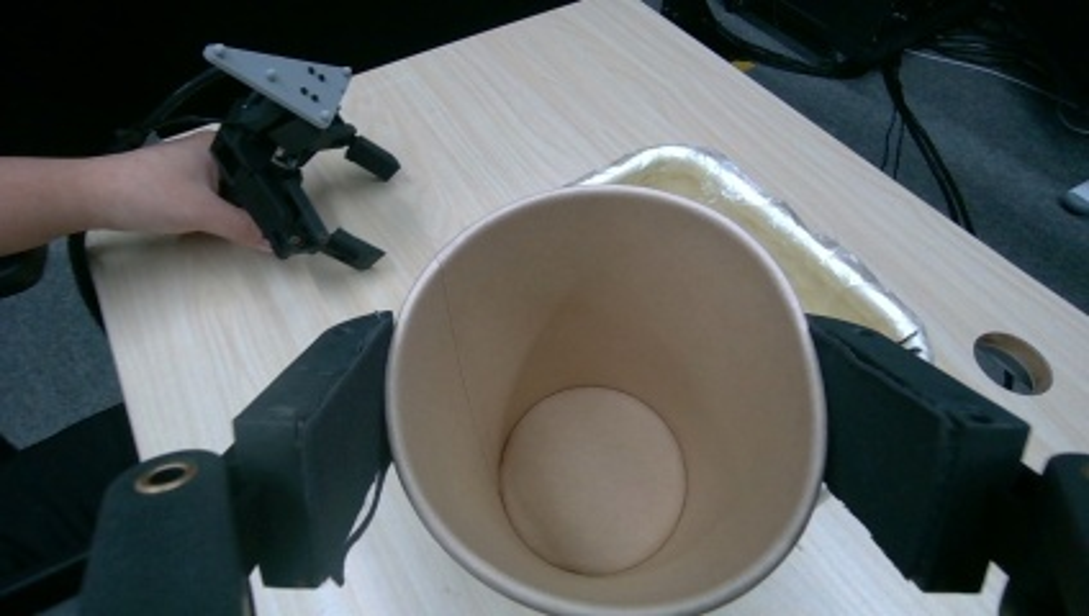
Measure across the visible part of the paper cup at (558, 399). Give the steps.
Physical size ≈ 6.6 cm
Endpoints: (389, 399), (820, 399)
Size in the image = 820 - 389 = 431 px
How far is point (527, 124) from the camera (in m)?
0.51
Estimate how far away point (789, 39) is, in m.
1.68
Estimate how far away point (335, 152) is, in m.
0.49
